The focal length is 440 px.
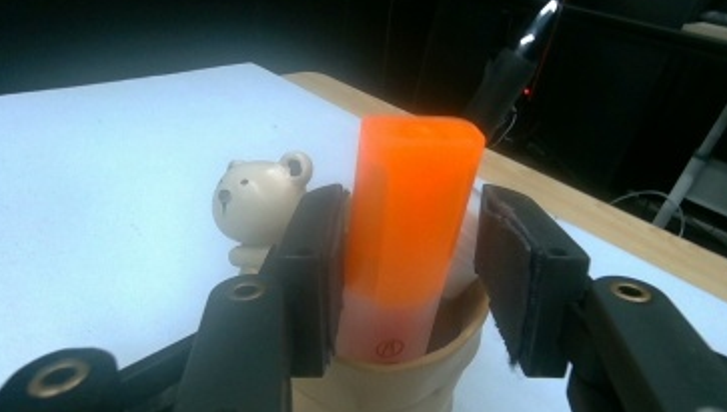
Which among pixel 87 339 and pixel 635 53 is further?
pixel 635 53

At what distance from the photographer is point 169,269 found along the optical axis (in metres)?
0.227

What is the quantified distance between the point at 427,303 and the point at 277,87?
413 mm

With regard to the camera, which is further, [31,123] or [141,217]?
[31,123]

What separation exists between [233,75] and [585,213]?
382 millimetres

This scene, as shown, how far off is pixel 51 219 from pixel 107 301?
0.081 m

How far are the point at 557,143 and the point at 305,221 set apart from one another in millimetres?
1783

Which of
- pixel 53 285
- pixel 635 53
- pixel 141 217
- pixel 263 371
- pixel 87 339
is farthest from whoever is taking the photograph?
pixel 635 53

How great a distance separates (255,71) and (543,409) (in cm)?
45.1

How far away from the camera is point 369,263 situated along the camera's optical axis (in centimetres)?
8.5

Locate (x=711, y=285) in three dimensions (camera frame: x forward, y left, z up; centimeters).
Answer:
(29.5, -24.5, -5.6)

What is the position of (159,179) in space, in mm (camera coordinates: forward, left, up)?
(297, 137, 18)

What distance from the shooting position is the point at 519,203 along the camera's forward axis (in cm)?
9.2

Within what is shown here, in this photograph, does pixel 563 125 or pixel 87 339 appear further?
pixel 563 125

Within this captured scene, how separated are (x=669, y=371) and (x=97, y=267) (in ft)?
0.799

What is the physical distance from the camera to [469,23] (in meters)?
1.329

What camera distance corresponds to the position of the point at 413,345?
0.372 feet

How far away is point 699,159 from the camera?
1.255m

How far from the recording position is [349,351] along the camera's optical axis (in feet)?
0.356

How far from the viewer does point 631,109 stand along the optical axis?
1.347 meters

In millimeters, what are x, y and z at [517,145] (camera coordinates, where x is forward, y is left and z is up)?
(1828, -655, 259)

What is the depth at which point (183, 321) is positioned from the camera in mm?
200

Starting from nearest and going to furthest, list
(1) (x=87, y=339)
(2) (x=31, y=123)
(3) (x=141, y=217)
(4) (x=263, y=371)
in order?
(4) (x=263, y=371) < (1) (x=87, y=339) < (3) (x=141, y=217) < (2) (x=31, y=123)
